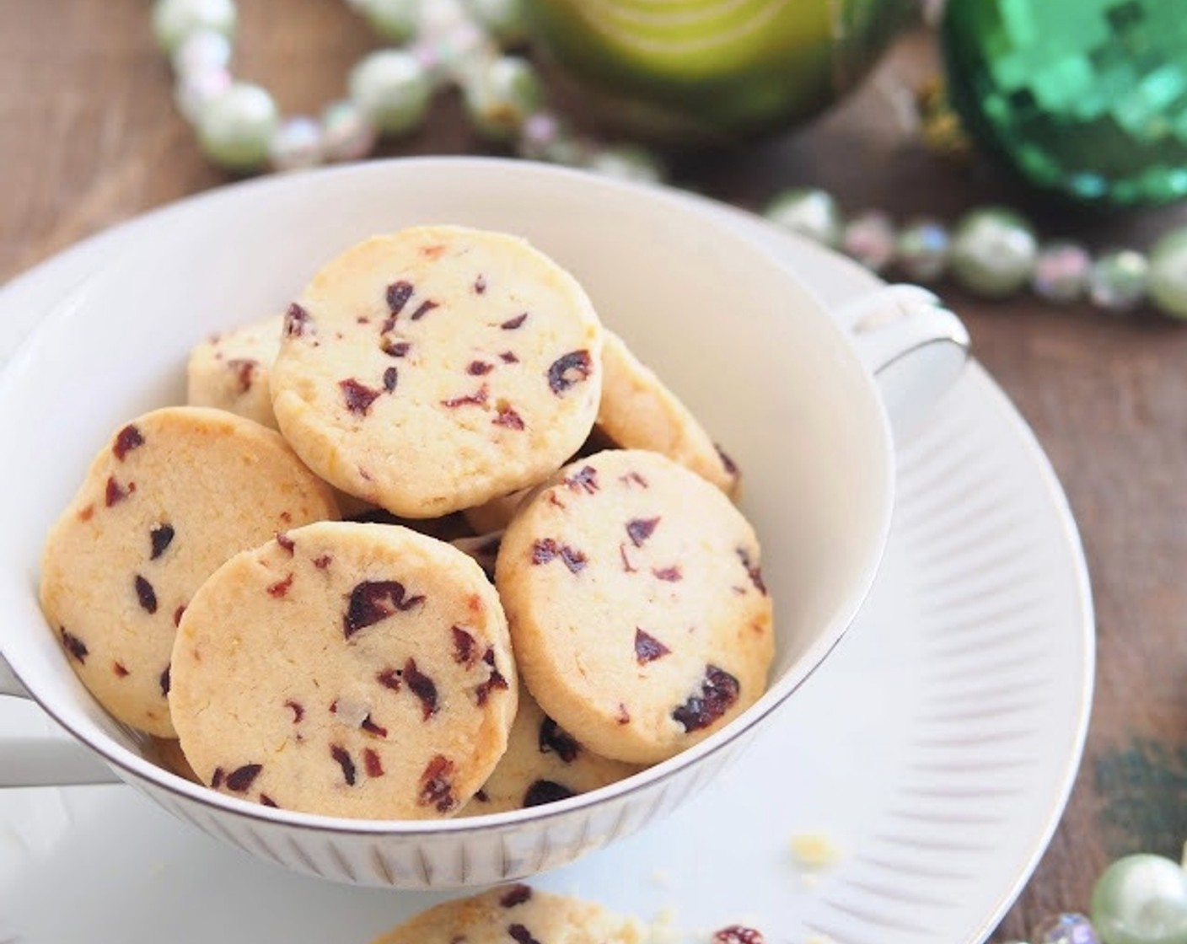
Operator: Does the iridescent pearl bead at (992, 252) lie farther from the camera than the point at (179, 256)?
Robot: Yes
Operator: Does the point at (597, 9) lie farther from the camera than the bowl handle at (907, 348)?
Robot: Yes
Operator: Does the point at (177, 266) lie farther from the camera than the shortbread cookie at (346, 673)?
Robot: Yes
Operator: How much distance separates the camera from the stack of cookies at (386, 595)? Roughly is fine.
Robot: Roughly 0.29 meters from the viewpoint.
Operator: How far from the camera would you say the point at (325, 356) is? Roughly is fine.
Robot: Somewhere near 0.31 meters.
